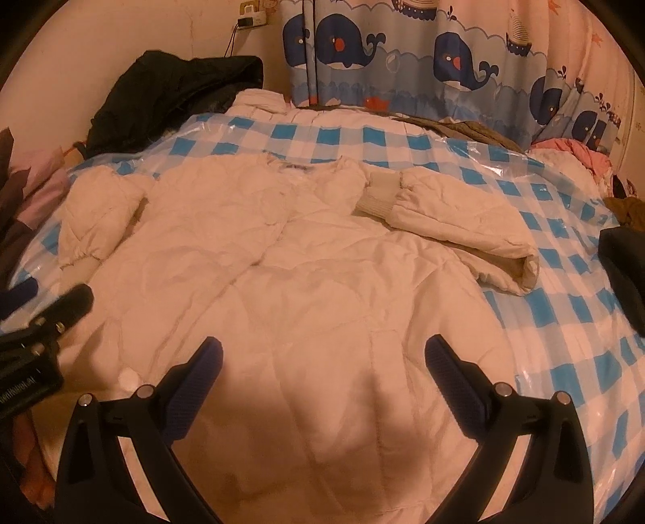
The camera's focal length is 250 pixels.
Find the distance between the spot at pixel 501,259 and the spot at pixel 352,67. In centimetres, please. It comes to 83.6 centimeters.
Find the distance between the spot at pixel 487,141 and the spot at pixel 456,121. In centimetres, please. It comes to 18.3 centimeters.
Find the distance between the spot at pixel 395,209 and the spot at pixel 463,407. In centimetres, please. It comes to 24.5 centimeters.
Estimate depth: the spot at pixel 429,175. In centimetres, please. I'd say 29.3 centimeters.
